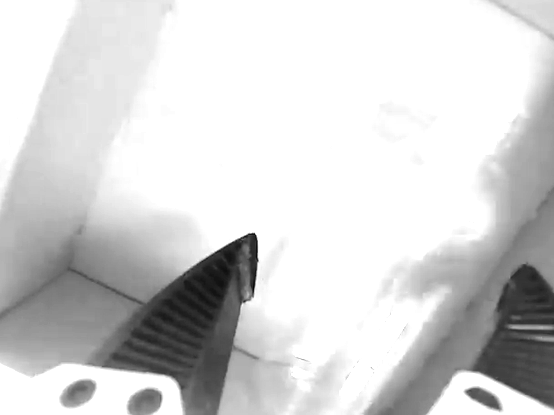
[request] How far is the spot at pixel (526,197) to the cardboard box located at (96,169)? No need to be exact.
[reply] 0.16 m
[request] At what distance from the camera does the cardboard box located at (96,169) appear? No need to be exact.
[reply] 0.15 m
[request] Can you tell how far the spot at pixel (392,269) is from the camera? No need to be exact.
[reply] 0.16 m
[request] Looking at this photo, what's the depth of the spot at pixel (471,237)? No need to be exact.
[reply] 0.15 m
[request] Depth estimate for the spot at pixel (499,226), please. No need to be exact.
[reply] 0.15 m
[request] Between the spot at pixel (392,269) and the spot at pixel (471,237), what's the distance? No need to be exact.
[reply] 0.03 m
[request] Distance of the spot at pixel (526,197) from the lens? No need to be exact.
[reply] 0.15 m
